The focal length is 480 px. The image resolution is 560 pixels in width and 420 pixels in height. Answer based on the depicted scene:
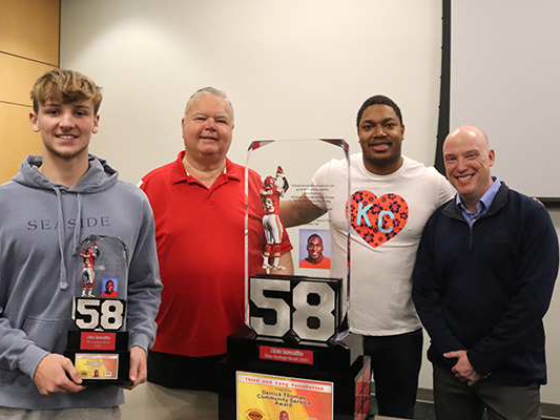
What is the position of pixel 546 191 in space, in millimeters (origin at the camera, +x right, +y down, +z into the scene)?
(1649, -114, 3010)

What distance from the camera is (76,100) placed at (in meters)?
1.27

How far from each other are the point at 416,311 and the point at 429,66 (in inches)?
76.9

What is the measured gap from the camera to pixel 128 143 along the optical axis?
405cm

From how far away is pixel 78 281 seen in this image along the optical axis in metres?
1.21

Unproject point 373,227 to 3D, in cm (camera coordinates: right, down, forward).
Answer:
(38, 7, 195)

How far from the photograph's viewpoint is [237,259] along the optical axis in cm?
185

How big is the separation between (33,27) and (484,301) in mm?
4052

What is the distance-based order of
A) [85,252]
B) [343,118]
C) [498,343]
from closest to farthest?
1. [85,252]
2. [498,343]
3. [343,118]

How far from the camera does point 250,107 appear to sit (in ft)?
12.1

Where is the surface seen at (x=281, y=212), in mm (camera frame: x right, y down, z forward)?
(3, 8, 1408)

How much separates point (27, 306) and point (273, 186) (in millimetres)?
726

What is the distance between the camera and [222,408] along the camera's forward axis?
1.34 metres

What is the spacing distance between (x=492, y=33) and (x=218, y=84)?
1959mm

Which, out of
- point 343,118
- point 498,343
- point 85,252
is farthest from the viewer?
point 343,118

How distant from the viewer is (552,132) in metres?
2.96

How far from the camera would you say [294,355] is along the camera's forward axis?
1.27m

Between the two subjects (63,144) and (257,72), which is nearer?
(63,144)

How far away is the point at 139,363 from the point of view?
3.99 feet

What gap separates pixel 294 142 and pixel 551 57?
235 cm

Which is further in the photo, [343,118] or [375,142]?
[343,118]

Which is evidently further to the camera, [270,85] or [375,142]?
[270,85]

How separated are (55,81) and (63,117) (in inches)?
3.7
